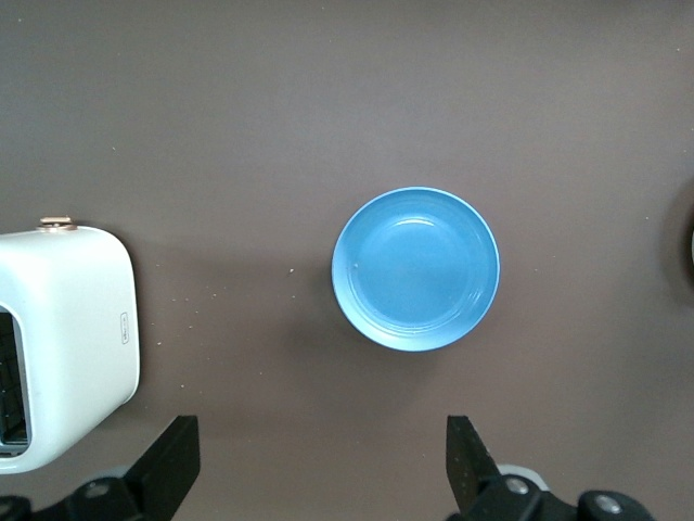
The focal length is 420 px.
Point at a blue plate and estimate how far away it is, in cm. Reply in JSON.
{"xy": [415, 257], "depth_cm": 51.3}
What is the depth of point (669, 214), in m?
0.509
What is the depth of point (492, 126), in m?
0.494
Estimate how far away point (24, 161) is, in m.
0.505
